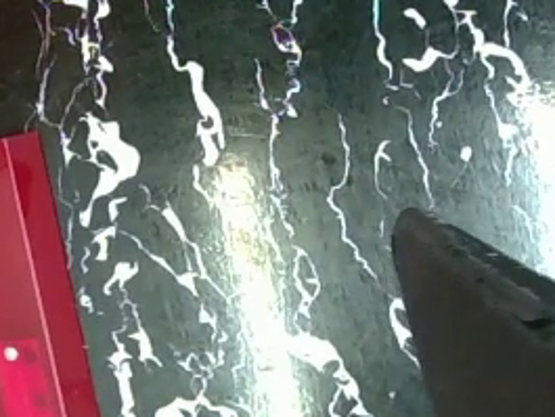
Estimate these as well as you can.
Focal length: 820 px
Does the point at (541, 376) appear deeper in the image than the point at (384, 170)? True or false? false
Does the point at (553, 348) appear deeper in the image than the point at (436, 177)? True or false? false
Give me the range from the camera to the point at (214, 5). (Unit: centimetres) Tell me briefly. 39.5 centimeters.
Between the point at (214, 5) and the point at (522, 72), how far is it? (Unit: centimetres) Tell me briefly. They're about 14.8 centimeters apart.
Can you measure the point at (541, 376) to the point at (57, 1)? (Unit: centimetres) Tell me briefly. I'd say 36.2 centimeters.
Would you say the point at (57, 1) lies more than 20 centimeters from where the camera is? True or false? true
what depth is the point at (522, 72) at
(Unit: centimetres) Tell me briefly. It's roughly 38.4 centimeters from the lens.
Judging from the image, how far is the point at (553, 348) from the point at (436, 177)? (Unit: centimetres) Tell me briefly. My estimate is 31.1 centimeters.
